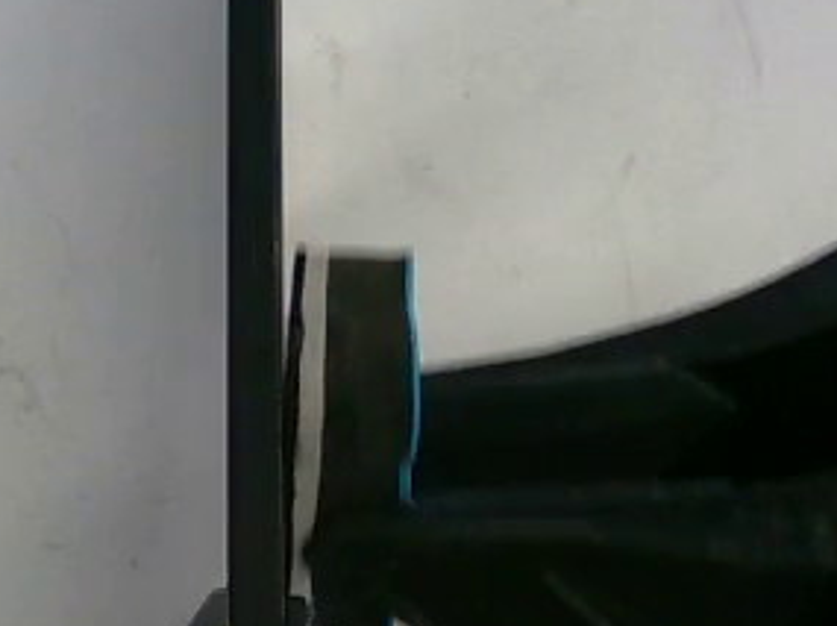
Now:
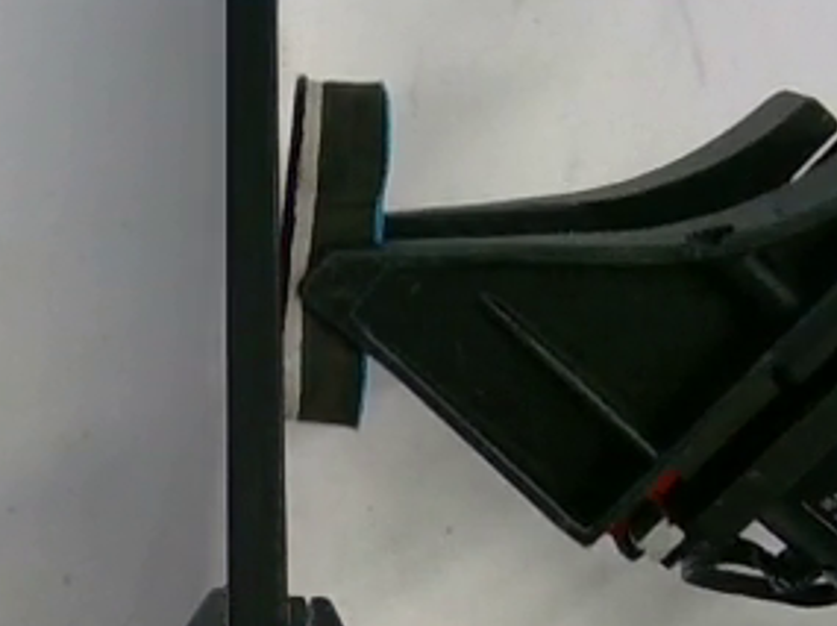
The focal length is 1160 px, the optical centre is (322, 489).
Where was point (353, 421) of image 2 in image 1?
moved
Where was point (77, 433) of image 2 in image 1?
[143, 423]
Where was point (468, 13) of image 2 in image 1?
[521, 16]
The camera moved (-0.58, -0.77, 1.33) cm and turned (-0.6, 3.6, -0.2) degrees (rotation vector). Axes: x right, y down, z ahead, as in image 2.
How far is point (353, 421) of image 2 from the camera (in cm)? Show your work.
Same point in image 1: it moved, so can't triangulate
Estimated depth ~ 24.9 cm
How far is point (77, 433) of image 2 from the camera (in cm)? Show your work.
Same point in image 1: (143, 423)
Lens distortion: small
With the camera's turn undone = (143, 423) rotated by (0.6, -3.6, 0.2) degrees = (68, 409)
Parallax in y = 409 - 433 = -24 px
Pixels from centre = 409 - 489 = -80 px
Depth = (focal length * move down - pixels from centre * move ahead) / parallax = (1160 * (-0.77) - (-80) * 1.33) / (-24) = (-893.2 - (-106.4)) / (-24) = -786.8 / (-24) = 32.8 cm
